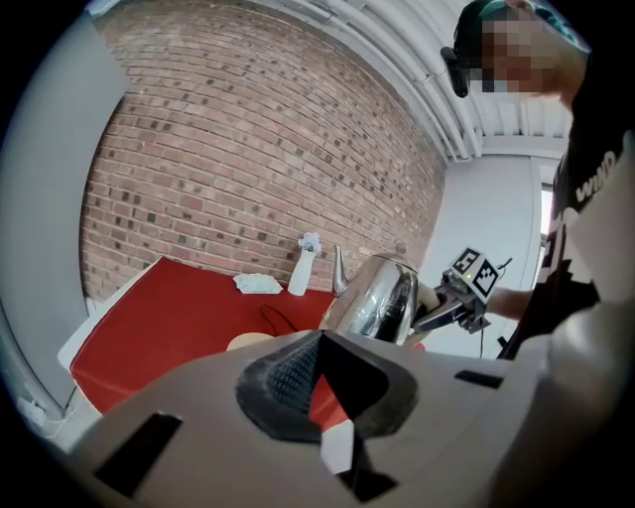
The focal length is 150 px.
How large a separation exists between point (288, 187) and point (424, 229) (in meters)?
1.449

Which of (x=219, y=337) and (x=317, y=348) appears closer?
(x=317, y=348)

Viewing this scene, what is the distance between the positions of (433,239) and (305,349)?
1.969m

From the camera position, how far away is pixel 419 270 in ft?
5.074

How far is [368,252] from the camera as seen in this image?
1.078 meters

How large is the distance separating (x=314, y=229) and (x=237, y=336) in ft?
2.106

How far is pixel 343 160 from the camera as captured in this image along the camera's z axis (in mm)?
803

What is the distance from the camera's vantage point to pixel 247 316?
0.450 m

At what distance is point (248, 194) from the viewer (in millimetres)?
635

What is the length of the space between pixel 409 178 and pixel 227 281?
151.7 cm

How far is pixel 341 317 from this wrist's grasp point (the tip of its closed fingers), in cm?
12.5

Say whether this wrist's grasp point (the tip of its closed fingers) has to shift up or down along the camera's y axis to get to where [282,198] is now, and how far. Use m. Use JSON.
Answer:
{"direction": "up", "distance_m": 0.330}

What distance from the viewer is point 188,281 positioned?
0.470 meters

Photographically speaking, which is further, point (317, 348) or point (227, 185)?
point (227, 185)

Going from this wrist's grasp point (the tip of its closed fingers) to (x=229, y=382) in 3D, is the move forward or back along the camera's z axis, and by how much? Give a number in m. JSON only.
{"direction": "back", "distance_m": 0.066}

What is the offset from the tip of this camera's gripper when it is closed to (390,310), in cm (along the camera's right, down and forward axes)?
(10.1, 3.1, 9.6)

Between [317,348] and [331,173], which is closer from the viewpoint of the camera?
[317,348]

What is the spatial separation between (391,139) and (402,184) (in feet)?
1.212

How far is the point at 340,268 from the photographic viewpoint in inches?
10.77

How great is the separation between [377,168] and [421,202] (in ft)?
2.263

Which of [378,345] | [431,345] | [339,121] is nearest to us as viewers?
[378,345]

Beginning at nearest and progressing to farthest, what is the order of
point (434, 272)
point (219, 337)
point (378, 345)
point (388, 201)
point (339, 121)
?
1. point (378, 345)
2. point (219, 337)
3. point (339, 121)
4. point (388, 201)
5. point (434, 272)

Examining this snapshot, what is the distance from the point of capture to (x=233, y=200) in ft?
2.013

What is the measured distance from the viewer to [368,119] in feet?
2.621

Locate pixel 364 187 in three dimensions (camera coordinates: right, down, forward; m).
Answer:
(0.306, -0.445, 0.918)

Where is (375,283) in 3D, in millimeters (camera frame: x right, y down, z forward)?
(89, 45, 221)

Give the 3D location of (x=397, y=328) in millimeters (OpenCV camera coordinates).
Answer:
(123, 117, 204)
